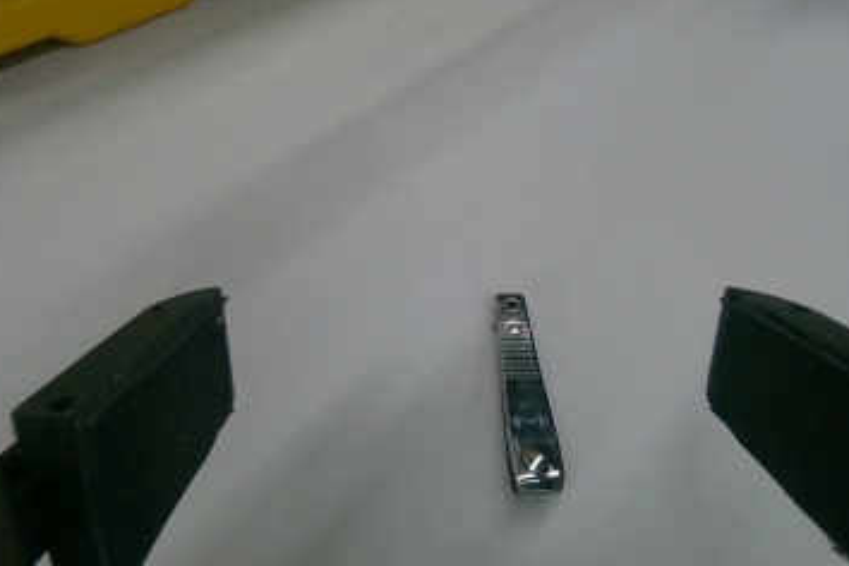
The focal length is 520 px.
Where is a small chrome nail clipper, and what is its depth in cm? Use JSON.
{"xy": [528, 399], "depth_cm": 13.6}
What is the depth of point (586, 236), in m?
0.179
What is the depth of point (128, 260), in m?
0.162
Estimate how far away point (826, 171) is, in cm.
20.5
